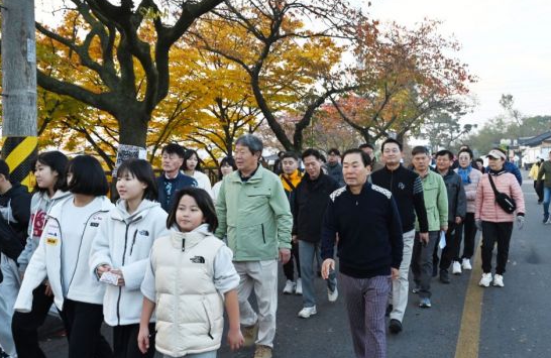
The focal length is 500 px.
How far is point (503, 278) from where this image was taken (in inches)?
262

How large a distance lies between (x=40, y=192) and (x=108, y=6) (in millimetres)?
4563

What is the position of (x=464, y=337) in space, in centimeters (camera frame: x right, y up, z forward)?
(179, -150, 454)

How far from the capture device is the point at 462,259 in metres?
7.71

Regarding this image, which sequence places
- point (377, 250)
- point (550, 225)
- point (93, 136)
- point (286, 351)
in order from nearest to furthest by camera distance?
1. point (377, 250)
2. point (286, 351)
3. point (550, 225)
4. point (93, 136)

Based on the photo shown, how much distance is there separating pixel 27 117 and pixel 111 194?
12.2 feet

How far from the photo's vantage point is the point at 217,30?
15.3 metres

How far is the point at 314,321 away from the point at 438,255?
3.48 meters

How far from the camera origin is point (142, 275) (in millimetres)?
3103

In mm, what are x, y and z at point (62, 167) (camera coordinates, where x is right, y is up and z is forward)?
(-1609, 80, 3934)

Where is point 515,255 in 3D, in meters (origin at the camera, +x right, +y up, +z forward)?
(4.12, -1.31, 8.25)

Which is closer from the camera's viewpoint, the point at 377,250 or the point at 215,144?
the point at 377,250

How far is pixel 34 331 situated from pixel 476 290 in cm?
499

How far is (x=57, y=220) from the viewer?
11.4 feet

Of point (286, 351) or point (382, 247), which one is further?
point (286, 351)

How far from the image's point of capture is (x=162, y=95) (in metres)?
9.98

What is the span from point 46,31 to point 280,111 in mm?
8444

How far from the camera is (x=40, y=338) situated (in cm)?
512

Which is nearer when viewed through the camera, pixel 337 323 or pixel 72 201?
pixel 72 201

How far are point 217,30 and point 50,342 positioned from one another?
11906mm

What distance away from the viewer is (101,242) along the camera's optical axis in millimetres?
3270

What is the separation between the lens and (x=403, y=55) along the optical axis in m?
17.0

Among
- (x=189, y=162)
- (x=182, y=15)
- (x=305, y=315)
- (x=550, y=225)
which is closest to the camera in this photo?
(x=305, y=315)
